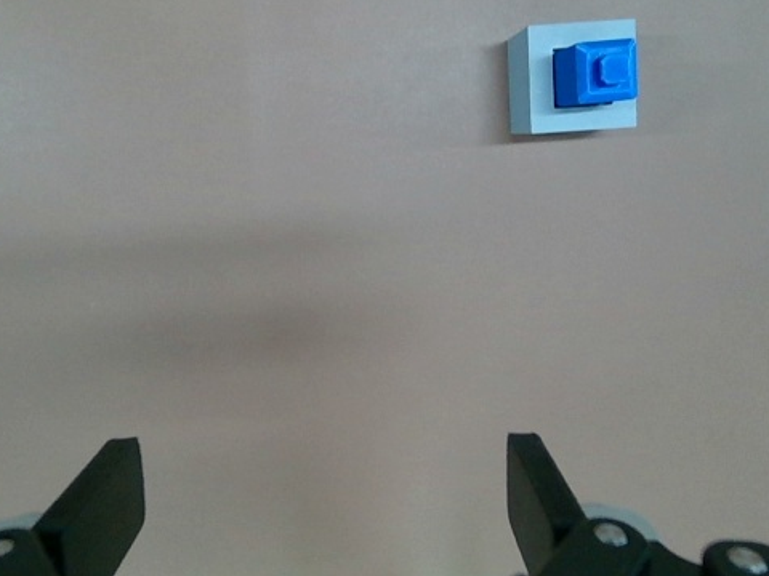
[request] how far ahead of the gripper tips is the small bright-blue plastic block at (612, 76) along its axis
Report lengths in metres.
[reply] about 0.33 metres
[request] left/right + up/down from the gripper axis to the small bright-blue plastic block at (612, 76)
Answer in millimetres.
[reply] 194 millimetres to the right, 122 millimetres up
